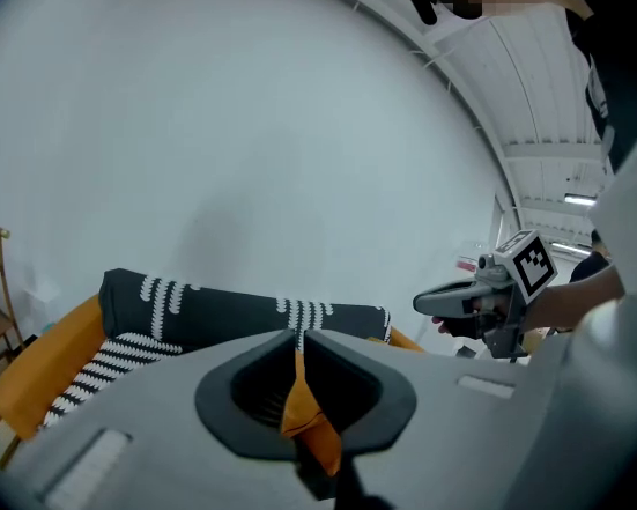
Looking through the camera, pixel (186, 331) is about 58.1 cm away.
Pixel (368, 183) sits 90.8 cm from the camera.
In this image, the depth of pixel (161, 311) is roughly 53.7 cm.
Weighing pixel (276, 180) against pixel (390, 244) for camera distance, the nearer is pixel (276, 180).
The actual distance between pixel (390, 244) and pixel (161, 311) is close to 124.6 cm.
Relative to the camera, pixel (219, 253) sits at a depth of 67.8 cm.
